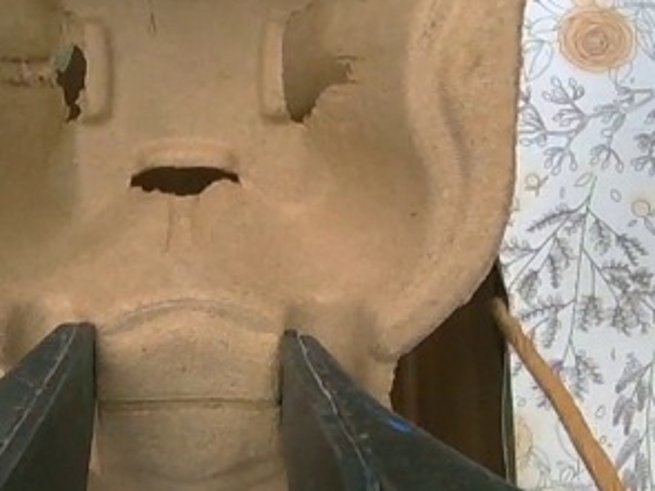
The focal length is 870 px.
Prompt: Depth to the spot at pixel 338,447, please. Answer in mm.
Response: Roughly 94 mm.

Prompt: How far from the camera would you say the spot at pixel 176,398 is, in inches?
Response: Roughly 5.7 in.

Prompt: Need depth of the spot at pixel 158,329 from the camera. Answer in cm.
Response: Roughly 14.1 cm.

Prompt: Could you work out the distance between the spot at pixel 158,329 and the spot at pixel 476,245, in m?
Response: Roughly 0.053 m.

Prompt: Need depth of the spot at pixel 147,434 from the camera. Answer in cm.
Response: Roughly 14.7 cm.

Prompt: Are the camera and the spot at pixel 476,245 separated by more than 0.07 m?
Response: Yes.

